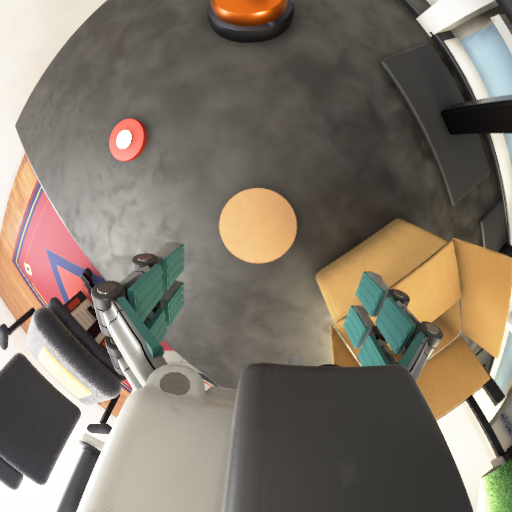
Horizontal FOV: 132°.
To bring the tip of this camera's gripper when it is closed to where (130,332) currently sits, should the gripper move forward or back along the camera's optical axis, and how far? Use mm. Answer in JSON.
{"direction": "back", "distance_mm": 87}

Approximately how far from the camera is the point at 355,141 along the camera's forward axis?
0.703ft

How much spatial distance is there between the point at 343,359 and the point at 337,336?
0.023m

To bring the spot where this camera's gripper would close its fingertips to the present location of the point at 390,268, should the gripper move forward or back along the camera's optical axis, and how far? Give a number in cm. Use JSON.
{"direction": "forward", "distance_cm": 3.8}

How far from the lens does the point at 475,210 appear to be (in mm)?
228

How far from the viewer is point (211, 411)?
1.56 inches

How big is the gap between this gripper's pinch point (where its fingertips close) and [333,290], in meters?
0.103

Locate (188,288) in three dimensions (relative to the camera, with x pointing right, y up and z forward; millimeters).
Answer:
(-93, -45, 293)

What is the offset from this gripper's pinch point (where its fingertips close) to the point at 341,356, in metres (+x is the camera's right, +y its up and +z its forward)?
(0.062, -0.063, 0.019)

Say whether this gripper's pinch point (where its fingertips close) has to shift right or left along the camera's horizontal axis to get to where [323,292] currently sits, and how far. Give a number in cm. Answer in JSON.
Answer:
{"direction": "right", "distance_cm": 6.4}

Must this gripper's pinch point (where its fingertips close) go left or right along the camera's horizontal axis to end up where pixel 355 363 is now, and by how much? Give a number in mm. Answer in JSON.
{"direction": "right", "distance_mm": 92}

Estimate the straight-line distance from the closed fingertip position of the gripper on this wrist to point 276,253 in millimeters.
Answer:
121

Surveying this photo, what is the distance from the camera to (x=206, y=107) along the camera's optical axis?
207 mm

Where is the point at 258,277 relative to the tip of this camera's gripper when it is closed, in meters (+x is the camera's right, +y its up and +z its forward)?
(-0.007, -0.005, 0.135)

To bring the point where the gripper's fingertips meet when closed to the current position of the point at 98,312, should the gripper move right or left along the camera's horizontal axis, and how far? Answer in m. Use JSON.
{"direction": "left", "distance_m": 0.074}

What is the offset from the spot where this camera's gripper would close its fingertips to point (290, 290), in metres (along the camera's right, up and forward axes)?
(0.035, -0.023, 0.140)

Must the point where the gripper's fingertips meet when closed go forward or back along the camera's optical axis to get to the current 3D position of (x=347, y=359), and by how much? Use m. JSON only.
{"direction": "forward", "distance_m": 0.029}

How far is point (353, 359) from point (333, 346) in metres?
0.057

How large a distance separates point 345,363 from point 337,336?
0.026 metres

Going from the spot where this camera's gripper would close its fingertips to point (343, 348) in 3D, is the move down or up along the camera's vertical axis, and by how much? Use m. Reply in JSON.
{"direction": "down", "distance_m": 0.062}
